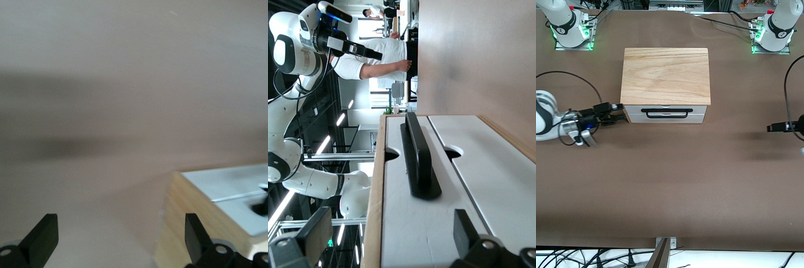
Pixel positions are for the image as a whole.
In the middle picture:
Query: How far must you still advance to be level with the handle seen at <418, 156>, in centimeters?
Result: 4.7 cm
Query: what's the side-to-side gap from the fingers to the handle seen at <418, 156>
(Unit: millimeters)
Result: 21 mm to the right
